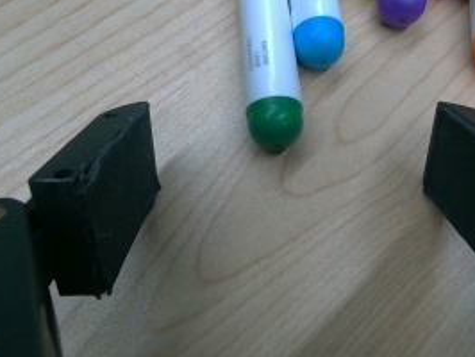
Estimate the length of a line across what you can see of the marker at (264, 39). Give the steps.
Actual size ~ 1.4 cm
Edge pixels: (241, 41), (291, 37)
Size in pixels = sqrt((291 - 241)**2 + (41 - 37)**2) = 50 px
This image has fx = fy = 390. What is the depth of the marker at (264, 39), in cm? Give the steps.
Depth = focal length * actual size / size in pixels = 390 * 1.4 / 50 = 10.9 cm
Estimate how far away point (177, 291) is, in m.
0.09
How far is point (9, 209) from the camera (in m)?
0.06
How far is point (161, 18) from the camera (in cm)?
12.6
